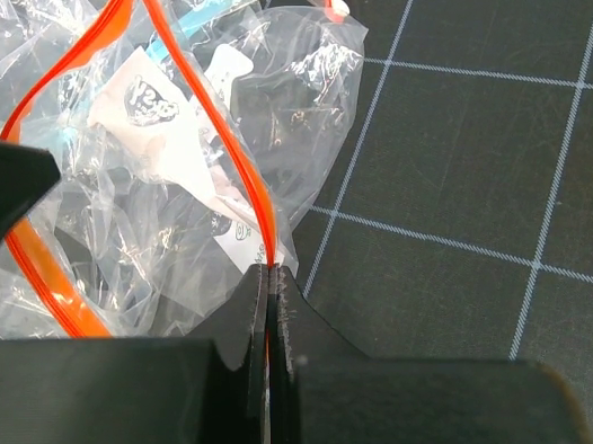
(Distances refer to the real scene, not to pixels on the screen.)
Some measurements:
Operator: Kindly provide the distance between the point at column 583, row 403 and the point at column 267, row 320.
Robot: 0.181 m.
Operator: I want to know how far the point at column 484, row 14 is from the point at column 379, row 64.
Robot: 0.071 m.
Operator: What's the depth of the point at column 531, row 250 in this frame?
Robot: 0.230 m.
